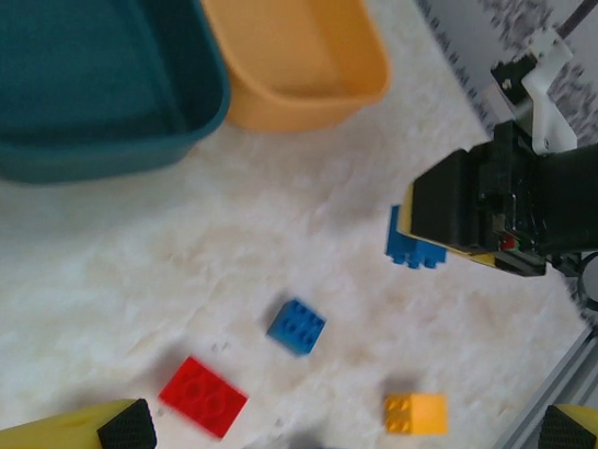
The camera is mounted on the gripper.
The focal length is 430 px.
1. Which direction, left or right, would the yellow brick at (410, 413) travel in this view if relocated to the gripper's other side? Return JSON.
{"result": "left"}
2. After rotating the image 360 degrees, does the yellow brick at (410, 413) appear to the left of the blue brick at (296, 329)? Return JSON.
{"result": "no"}
